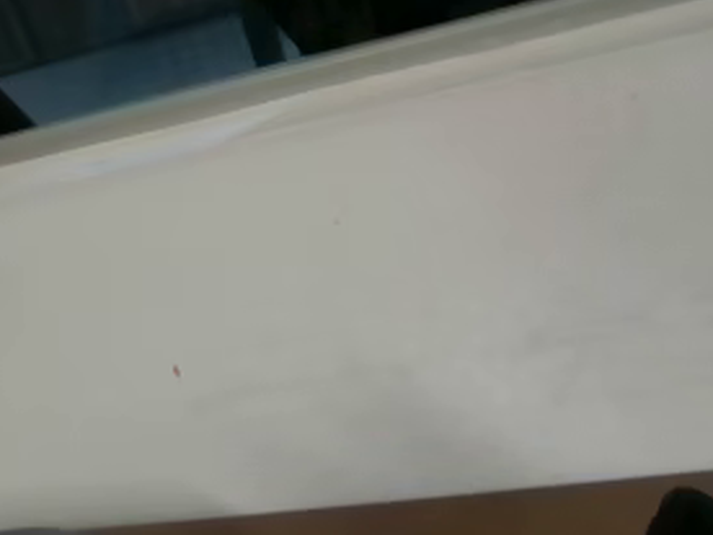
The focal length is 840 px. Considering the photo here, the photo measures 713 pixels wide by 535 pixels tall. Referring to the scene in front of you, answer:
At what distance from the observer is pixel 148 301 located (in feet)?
2.07

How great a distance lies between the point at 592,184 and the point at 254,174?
0.22m

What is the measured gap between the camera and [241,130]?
555mm

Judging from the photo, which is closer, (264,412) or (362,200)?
(362,200)

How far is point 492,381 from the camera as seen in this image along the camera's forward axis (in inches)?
25.85

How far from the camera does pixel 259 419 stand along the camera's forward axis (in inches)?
27.05

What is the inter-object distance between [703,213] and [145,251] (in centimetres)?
37.7

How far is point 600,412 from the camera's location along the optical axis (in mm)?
667

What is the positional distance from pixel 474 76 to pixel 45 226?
12.66 inches

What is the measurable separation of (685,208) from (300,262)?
0.835 feet

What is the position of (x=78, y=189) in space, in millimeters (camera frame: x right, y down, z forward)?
(-200, -56, 581)

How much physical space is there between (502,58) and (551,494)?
36.1 cm

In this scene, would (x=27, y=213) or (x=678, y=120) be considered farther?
(x=27, y=213)

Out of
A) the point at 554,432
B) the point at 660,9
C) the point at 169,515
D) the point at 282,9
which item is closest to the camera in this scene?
the point at 660,9

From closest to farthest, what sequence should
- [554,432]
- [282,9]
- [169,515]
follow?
[282,9] < [554,432] < [169,515]

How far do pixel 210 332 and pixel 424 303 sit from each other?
0.16 metres

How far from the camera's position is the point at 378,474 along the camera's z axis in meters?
0.71

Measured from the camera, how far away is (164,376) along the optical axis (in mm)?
667

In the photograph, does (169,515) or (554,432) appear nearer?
(554,432)

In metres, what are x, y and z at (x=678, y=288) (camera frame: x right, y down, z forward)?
(0.214, 0.013, 0.607)

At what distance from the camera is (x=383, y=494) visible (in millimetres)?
726

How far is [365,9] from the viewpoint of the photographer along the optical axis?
554 mm

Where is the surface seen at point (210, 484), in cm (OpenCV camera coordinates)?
(-13.0, 19.0, 73.0)
